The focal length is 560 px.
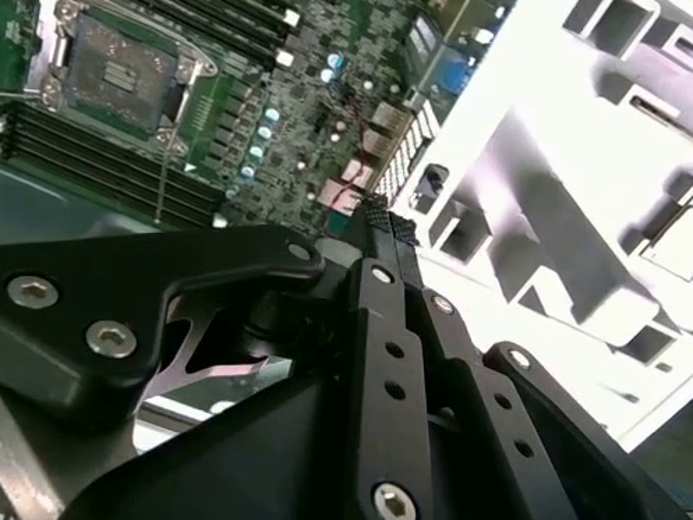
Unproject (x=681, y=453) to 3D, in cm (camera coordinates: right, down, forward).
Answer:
(103.8, 60.2, 170.6)

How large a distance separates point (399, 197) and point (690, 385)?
0.406 m

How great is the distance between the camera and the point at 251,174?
355 mm

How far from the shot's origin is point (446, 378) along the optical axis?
4.02 inches

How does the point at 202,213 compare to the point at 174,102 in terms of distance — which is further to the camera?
the point at 202,213

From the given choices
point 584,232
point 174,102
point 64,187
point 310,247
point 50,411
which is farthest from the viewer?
point 64,187

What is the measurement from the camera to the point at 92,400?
0.067m

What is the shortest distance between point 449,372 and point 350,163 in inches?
9.43

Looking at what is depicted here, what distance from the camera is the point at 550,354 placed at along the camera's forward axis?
0.460 m

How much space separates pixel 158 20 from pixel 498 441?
1.029 feet

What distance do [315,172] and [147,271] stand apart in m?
0.280

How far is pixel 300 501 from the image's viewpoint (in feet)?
0.215

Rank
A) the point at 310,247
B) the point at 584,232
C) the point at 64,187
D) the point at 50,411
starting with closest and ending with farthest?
the point at 50,411 < the point at 310,247 < the point at 584,232 < the point at 64,187

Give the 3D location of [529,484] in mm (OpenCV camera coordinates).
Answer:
(25, 31, 75)

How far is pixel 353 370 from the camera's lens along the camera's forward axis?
84 mm

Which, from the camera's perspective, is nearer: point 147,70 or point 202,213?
point 147,70

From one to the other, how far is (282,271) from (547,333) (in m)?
0.391

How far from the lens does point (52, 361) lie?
6.6cm

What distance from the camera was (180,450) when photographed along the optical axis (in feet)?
0.211

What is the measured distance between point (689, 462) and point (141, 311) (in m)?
2.082

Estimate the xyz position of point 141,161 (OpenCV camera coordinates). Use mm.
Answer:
(-133, -64, 357)

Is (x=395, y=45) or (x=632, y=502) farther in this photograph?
(x=395, y=45)

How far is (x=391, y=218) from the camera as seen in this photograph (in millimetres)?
161
